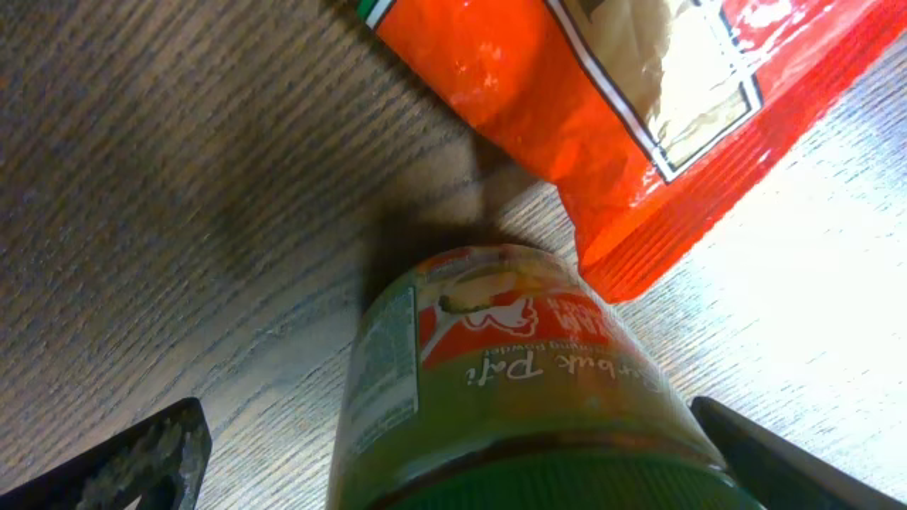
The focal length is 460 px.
Measured sideways from the fingers, the position of the green-lidded jar is 0.9 cm to the right.
The separation between the fingertips and the orange pasta bag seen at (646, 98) measures 7.0 cm.
Measured from the camera, the green-lidded jar is 5.8 cm away.
